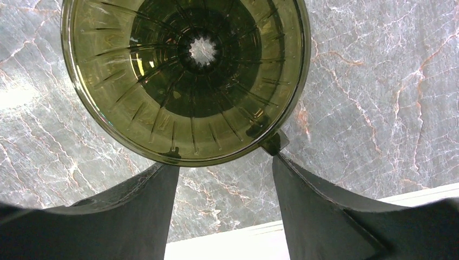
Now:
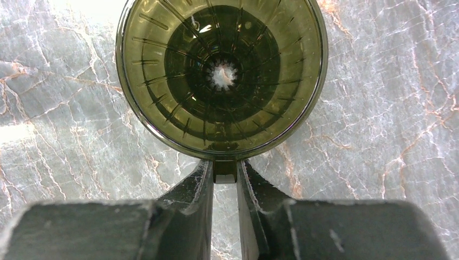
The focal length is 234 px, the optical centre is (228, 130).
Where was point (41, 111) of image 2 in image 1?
[6, 54]
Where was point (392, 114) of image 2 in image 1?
[415, 17]
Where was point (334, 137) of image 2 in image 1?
[343, 52]
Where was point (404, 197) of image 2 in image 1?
[419, 115]
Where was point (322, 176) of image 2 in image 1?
[330, 99]
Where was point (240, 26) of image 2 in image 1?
out of view
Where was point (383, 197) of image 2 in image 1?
[396, 117]
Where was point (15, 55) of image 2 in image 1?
out of view
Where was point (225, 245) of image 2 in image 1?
[231, 178]
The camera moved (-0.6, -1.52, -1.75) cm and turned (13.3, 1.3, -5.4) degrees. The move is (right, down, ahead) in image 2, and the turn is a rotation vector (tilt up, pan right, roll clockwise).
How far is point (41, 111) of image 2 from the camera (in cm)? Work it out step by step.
In image 1: (6, 54)
Lens distortion: small
Without the rotation = (6, 54) rotated by (-13.3, -1.3, 5.4) degrees = (14, 90)
Disparity in x = 14 − 41 = -27 px
Pixels from centre = 14 − 228 = -214 px
Depth = (focal length × move right − pixels from centre × move ahead) ÷ disparity = (234 × (-0.6) − (-214) × (-1.75)) ÷ (-27) = (-140.4 − 374.5) ÷ (-27) = -514.9 ÷ (-27) = 19.1 cm
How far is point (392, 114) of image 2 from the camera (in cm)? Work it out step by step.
In image 1: (415, 17)
Lens distortion: small
Without the rotation = (415, 17) rotated by (-13.3, -1.3, 5.4) degrees = (400, 95)
Disparity in y = 95 − 114 = -19 px
Pixels from centre = 95 − 130 = -35 px
Depth = (focal length × move down − pixels from centre × move ahead) ÷ disparity = (234 × (-1.52) − (-35) × (-1.75)) ÷ (-19) = (-355.68 − 61.25) ÷ (-19) = -416.93 ÷ (-19) = 21.9 cm
